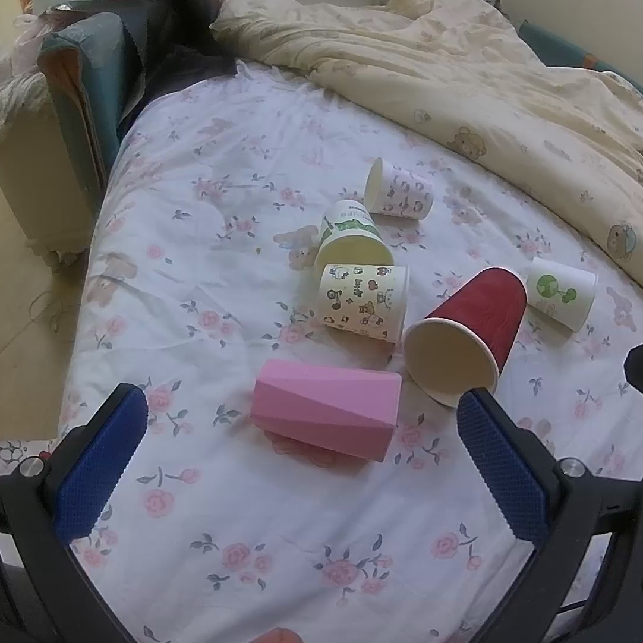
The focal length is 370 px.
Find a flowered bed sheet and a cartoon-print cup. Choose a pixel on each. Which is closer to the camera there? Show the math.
Flowered bed sheet: pixel (231, 531), depth ≈ 20.1 cm
Cartoon-print cup: pixel (359, 298), depth ≈ 28.6 cm
Compare the depths: 20.1 < 28.6
Closer to the camera: flowered bed sheet
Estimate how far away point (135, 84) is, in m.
0.506
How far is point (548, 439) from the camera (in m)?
0.256
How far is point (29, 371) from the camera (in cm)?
75.3
